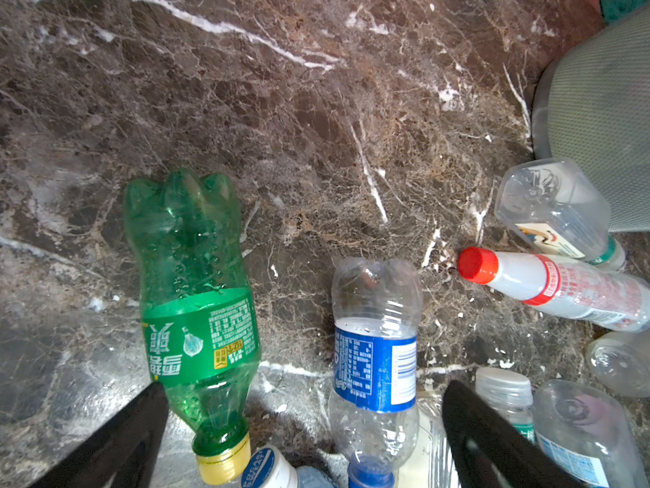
What distance separates the blue-labelled bottle at x=375, y=358 from the camera? No need to be exact.
7 inches
What distance separates the spot at pixel x=134, y=272 from the camera? No need to be exact.
7 inches
Where along the depth axis is the green bottle at x=196, y=298, counting from the camera? No need to be exact.
5 inches
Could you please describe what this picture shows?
Several plastic bottles, including a green one with a yellow cap and a clear one with a blue label, lie on a dark marbled surface near a grey mesh container, with two dark gripper fingers at the bottom edge.
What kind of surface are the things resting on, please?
A dark brown, marble-patterned surface with white veins.
Distance from camera to the spot at pixel x=573, y=450: does it exceed 30 inches?
no
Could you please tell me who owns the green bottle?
Sorry, the photo can't show that.
